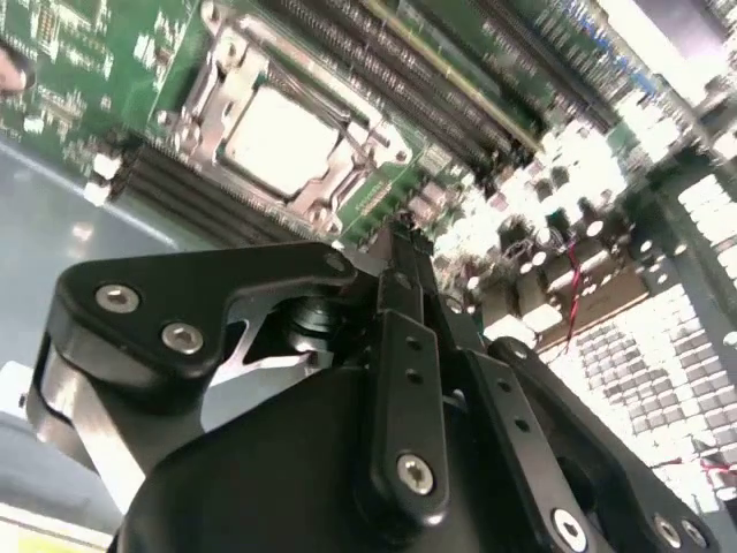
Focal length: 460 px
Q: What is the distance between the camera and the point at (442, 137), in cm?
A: 19.7cm
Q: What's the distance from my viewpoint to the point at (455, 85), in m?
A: 0.180m
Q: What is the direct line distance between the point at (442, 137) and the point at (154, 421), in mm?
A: 165mm
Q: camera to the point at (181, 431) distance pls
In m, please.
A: 0.069m
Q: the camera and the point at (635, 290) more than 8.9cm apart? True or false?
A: True
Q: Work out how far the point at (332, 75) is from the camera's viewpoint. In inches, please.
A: 7.3in
